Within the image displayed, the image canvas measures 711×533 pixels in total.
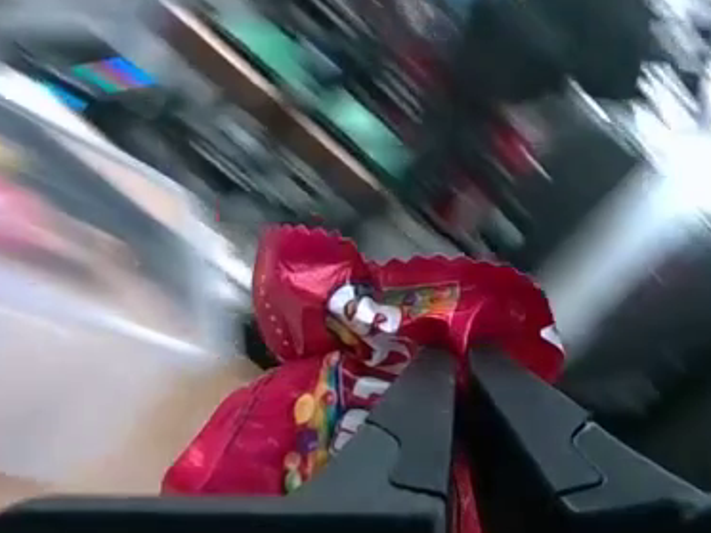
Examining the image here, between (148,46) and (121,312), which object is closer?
(121,312)

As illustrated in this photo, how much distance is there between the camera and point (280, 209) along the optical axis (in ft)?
9.836

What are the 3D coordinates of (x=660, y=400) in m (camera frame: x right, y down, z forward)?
(0.335, 0.147, 0.653)

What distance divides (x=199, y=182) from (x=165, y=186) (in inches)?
82.11

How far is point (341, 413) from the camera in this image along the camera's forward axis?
0.364 ft

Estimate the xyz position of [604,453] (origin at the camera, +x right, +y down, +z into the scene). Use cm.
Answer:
(2.7, 2.0, 6.4)

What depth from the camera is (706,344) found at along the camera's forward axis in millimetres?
635

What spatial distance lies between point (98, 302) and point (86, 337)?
0.048 metres

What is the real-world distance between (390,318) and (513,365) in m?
0.027

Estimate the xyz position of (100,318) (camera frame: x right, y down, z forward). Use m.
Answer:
(-0.220, 0.045, 0.557)

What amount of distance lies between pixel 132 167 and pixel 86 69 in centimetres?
124.8

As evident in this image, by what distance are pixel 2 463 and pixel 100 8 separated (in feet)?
12.713

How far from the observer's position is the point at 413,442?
0.068m

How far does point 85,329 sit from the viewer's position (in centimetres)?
53.2

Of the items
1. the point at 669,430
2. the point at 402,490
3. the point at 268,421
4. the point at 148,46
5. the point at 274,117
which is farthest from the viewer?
the point at 148,46

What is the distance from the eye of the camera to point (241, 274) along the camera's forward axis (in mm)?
737

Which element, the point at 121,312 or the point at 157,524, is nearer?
the point at 157,524

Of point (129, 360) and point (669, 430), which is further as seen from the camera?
point (669, 430)

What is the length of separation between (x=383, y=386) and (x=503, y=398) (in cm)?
3.3

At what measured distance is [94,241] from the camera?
62.9 centimetres

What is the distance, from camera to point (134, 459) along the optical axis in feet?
1.532

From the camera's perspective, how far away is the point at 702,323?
0.658 meters

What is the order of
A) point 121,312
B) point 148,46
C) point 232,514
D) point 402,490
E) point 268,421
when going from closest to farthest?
point 232,514 < point 402,490 < point 268,421 < point 121,312 < point 148,46
